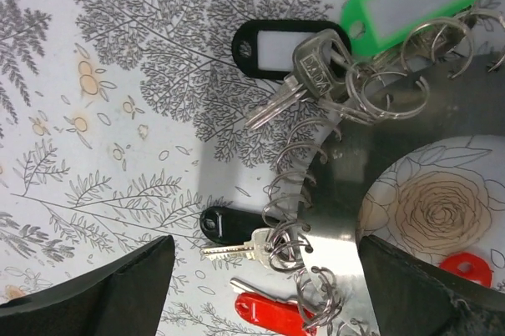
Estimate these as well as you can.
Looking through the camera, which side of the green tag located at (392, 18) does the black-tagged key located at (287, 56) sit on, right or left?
Left
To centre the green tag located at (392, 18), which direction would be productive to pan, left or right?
Right
